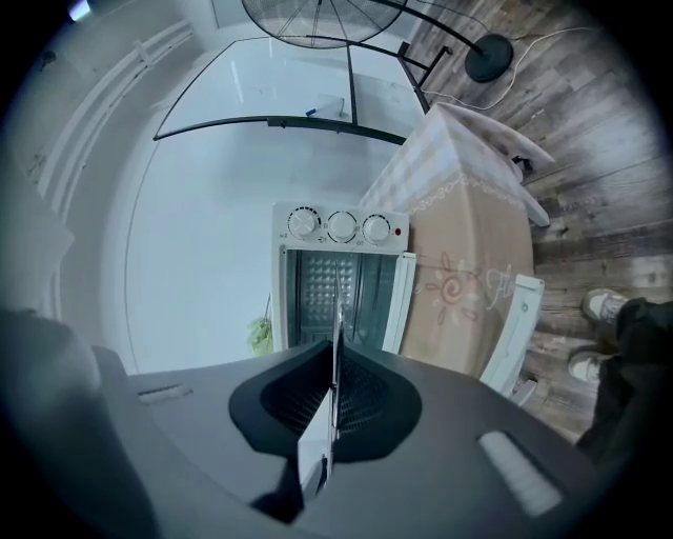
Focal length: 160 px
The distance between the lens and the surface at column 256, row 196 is 685 mm.
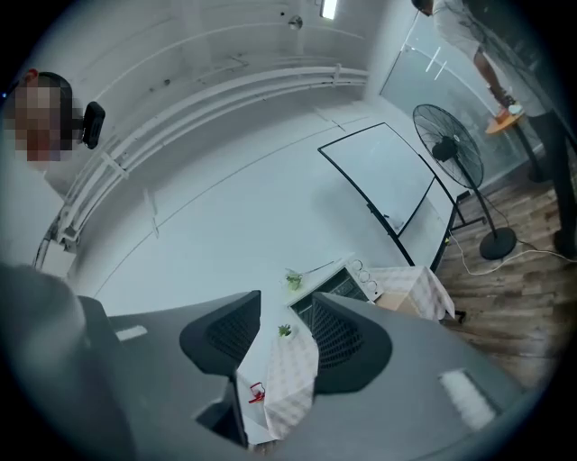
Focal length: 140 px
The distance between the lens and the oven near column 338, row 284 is 575 mm.
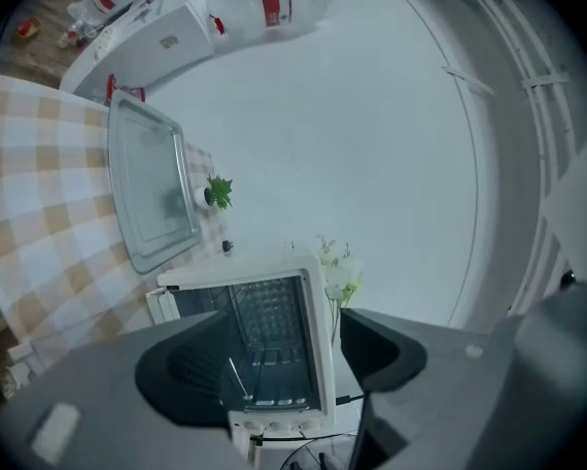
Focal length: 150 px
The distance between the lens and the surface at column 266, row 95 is 455 mm.
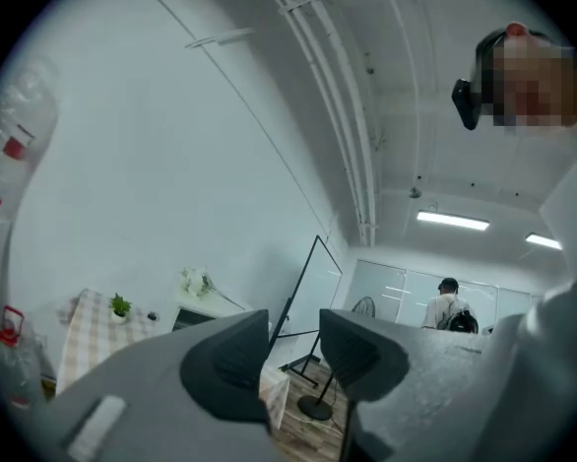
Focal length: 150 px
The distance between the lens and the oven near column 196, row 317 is 394 mm.
